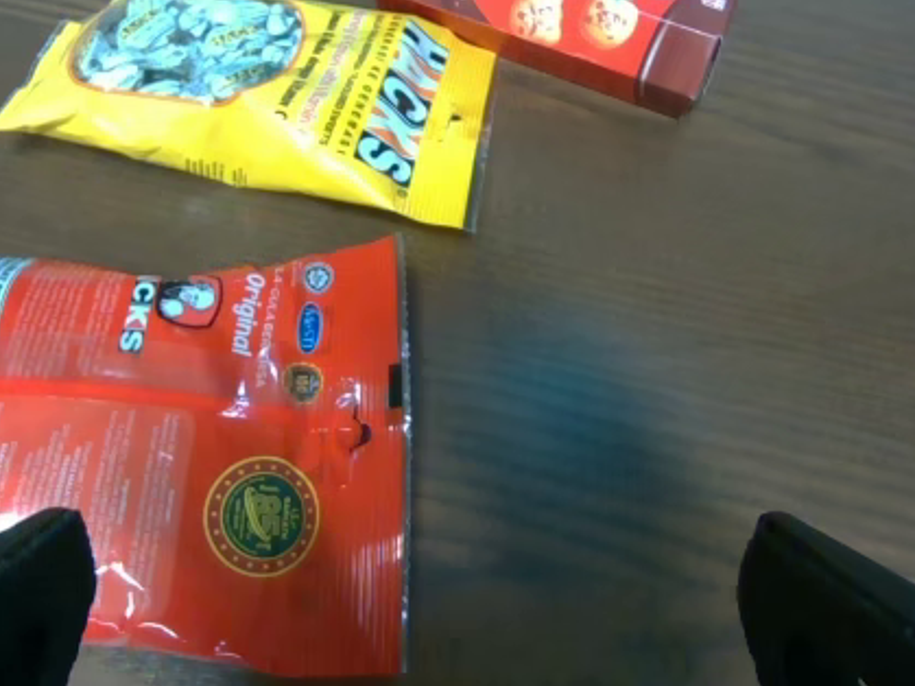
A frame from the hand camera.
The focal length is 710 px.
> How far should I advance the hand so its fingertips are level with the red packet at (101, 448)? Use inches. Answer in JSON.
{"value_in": 2.4}
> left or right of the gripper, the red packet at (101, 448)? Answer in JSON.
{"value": "left"}
